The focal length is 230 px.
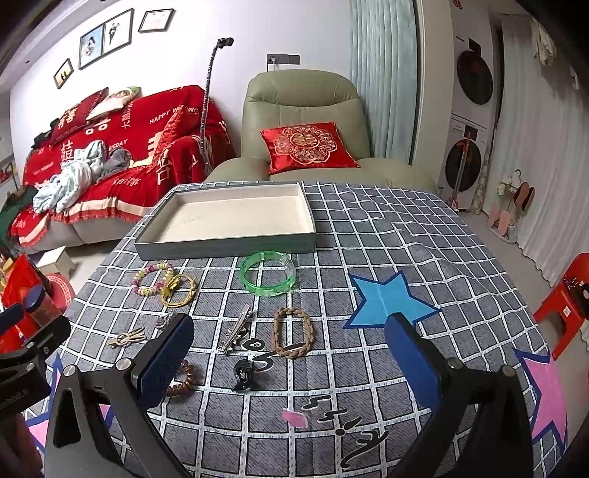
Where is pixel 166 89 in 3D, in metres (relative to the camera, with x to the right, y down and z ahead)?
(-0.997, -1.327, 1.298)

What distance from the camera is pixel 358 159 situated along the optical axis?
4.131 ft

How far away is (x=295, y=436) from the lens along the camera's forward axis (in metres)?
0.14

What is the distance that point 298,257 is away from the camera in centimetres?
33.4

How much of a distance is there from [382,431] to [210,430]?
150mm

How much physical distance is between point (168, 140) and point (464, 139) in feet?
6.89

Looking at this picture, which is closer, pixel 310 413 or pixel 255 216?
pixel 310 413

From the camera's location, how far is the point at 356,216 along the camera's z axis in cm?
43.2

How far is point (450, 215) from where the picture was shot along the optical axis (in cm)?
45.9

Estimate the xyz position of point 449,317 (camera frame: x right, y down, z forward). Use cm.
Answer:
(21.1, 8.7, 23.2)

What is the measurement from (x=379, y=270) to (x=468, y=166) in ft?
6.17

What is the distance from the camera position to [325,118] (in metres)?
1.18

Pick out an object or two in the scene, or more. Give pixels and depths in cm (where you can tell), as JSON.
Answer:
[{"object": "red plastic stool", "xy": [567, 302]}, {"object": "silver clip", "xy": [236, 333], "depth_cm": 22.7}, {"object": "beige clip", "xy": [127, 337], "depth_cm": 20.9}, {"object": "braided tan ring", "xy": [293, 332]}, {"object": "green bangle", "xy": [268, 278]}, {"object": "pink-and-yellow bead bracelet", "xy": [152, 281]}]

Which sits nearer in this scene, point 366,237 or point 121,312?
point 121,312

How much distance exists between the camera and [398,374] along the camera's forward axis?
0.604 feet

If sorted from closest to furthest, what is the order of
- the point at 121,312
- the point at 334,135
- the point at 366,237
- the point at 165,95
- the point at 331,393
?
1. the point at 331,393
2. the point at 121,312
3. the point at 366,237
4. the point at 334,135
5. the point at 165,95

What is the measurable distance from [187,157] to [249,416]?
101.4 centimetres

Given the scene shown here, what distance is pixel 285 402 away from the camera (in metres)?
0.17
